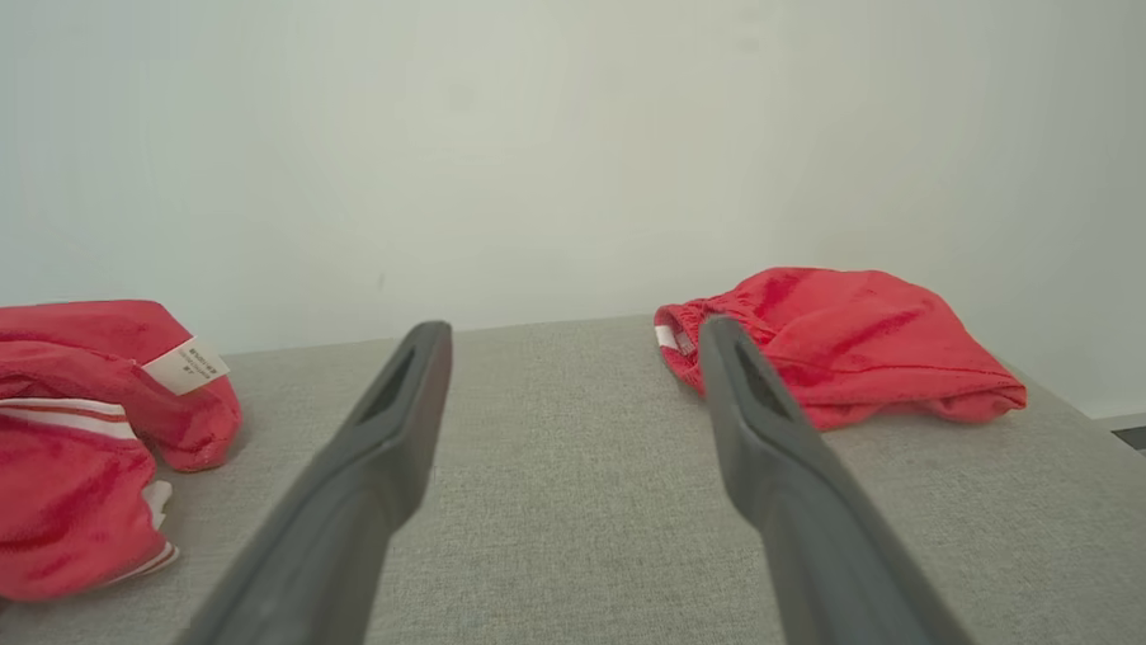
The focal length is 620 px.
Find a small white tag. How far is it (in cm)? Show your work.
Position in the image: (187, 366)
Endpoints: (161, 382), (215, 352)
Size in pixels = sqrt((215 - 161)^2 + (382 - 352)^2) = 62 px
Actual size ≈ 3.2 cm
Depth = focal length * actual size / size in pixels = 620 * 3.2 / 62 = 32.0 cm
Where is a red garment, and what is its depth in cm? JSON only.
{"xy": [864, 340], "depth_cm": 36.8}
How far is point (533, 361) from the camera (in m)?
0.43
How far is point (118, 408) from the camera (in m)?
0.27
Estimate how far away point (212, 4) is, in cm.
54.2
